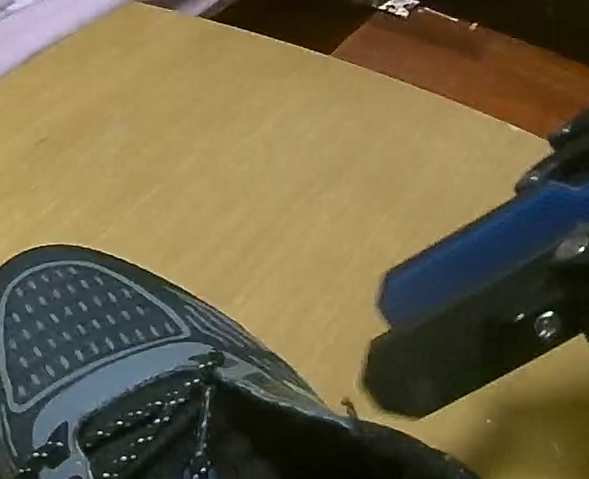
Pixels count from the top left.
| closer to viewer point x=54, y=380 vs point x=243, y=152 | Point x=54, y=380 |
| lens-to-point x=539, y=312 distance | 11.2 cm |
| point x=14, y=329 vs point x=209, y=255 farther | Point x=209, y=255 |
